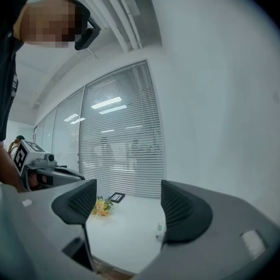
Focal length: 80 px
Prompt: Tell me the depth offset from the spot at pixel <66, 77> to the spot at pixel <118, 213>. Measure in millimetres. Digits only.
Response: -1120

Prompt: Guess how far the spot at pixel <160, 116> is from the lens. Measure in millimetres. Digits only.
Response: 816

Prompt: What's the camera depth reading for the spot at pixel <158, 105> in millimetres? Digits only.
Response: 833

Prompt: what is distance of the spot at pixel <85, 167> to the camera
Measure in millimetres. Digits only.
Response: 992

